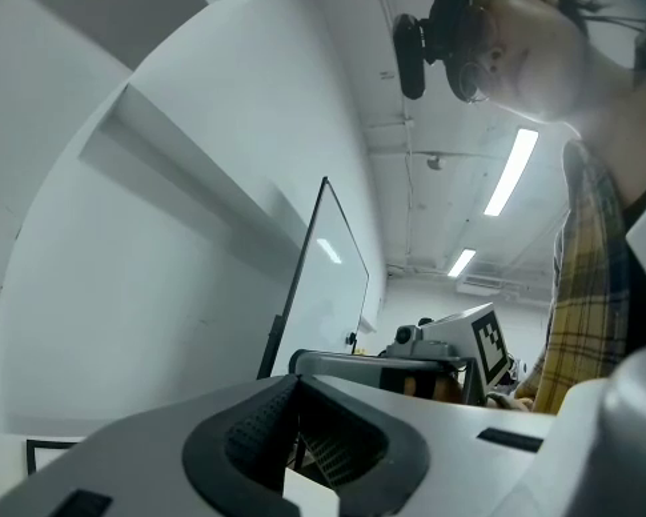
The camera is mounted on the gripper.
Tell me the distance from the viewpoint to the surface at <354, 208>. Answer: 175 cm
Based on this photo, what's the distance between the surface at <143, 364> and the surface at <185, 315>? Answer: 21 cm
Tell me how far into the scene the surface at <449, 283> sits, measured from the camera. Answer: 446 cm
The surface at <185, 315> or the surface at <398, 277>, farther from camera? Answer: the surface at <398, 277>
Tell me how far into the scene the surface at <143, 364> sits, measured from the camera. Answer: 41 cm
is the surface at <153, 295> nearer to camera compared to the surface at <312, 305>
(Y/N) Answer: Y
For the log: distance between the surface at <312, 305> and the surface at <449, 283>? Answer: 483 cm
